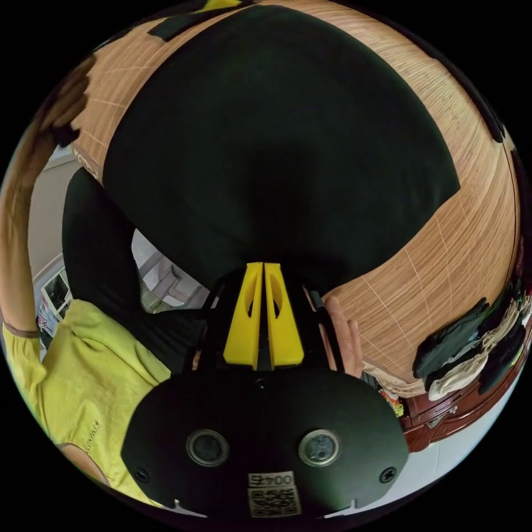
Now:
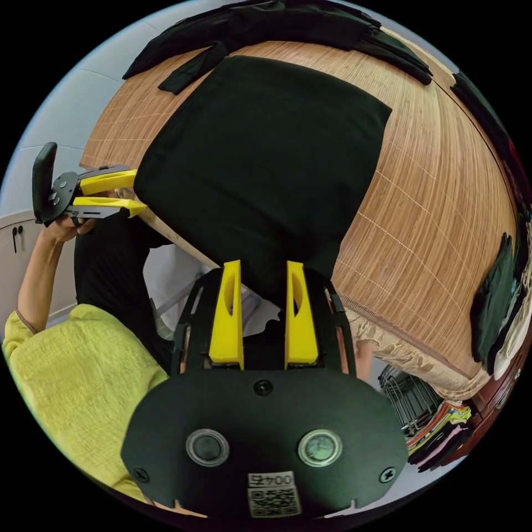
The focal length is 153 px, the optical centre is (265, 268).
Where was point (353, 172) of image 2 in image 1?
[370, 253]
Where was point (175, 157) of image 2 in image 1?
[152, 158]
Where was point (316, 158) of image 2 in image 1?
[340, 224]
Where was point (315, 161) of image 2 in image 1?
[337, 228]
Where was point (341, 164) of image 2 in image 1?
[362, 242]
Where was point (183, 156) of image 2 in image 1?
[164, 160]
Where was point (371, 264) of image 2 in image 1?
[346, 307]
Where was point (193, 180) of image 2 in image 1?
[178, 201]
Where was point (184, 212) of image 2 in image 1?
[171, 237]
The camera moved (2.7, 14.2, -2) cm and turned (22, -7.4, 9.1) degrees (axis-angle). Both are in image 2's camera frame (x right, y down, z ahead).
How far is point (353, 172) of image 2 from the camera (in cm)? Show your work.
Same point in image 1: (370, 253)
Lens distortion: too large to triangulate
Depth by eye ~ 15.7 cm
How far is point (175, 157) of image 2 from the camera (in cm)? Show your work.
Same point in image 1: (152, 158)
Lens distortion: too large to triangulate
Depth by eye ~ 19.9 cm
